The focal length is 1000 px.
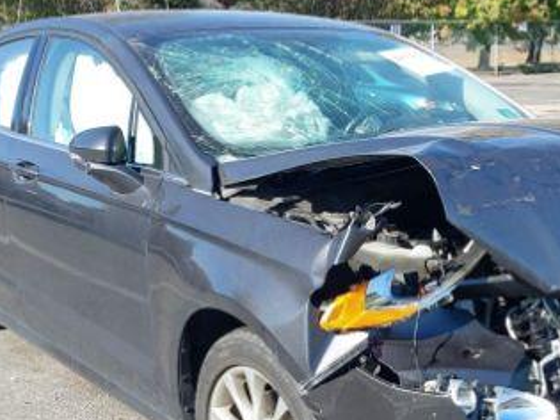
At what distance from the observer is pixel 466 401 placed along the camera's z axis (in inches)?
104

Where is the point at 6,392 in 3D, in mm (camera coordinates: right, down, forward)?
(-1336, 895, 4975)

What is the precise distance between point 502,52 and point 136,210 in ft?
115

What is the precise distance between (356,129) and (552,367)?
4.68ft

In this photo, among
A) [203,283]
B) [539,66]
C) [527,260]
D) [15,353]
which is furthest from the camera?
[539,66]

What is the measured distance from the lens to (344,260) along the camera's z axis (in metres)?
2.78

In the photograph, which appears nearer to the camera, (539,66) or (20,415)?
(20,415)

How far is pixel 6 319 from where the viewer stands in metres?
5.02

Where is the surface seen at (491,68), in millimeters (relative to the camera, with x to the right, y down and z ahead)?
(7792, -5203, 36768)

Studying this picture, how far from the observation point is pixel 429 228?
3.15 metres

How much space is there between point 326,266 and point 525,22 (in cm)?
3599

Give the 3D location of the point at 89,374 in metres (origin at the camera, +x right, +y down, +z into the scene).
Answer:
(-0.79, 0.69, 4.22)

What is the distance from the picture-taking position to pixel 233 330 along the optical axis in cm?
325

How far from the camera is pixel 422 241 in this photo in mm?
3078

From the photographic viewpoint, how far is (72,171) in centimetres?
411

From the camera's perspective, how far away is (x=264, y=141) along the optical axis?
12.2 ft

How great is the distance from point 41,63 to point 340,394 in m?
2.60

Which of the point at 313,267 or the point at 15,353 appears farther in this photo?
the point at 15,353

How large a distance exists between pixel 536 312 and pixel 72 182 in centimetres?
203

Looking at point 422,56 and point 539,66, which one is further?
point 539,66

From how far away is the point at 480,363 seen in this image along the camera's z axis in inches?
110

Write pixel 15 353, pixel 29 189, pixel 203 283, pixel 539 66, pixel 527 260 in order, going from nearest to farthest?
pixel 527 260 < pixel 203 283 < pixel 29 189 < pixel 15 353 < pixel 539 66

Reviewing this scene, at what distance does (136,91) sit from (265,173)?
896mm
